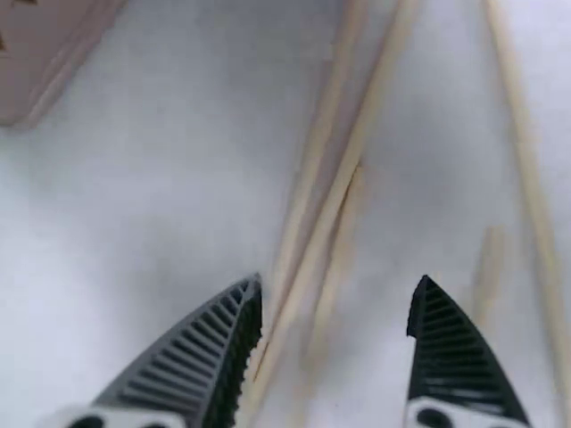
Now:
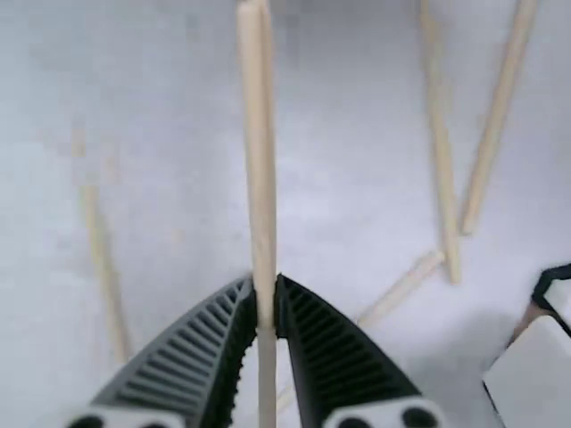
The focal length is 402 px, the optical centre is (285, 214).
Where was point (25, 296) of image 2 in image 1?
out of view
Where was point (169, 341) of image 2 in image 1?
on the gripper
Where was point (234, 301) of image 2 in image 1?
on the gripper
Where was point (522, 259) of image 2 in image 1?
out of view
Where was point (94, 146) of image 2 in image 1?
hidden
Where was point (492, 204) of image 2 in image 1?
out of view
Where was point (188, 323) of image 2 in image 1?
on the gripper
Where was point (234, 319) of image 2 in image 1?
on the gripper
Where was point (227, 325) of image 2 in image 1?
on the gripper
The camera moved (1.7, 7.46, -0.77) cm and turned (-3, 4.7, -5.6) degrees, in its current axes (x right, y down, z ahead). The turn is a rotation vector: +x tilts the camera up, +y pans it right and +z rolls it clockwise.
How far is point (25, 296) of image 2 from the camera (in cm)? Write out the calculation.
Same point in image 1: out of view, so can't triangulate
Estimated depth ≈ 22.1 cm
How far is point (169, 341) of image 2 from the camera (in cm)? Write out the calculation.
Same point in image 1: it moves with the camera, so can't triangulate
Estimated depth ≈ 9.7 cm
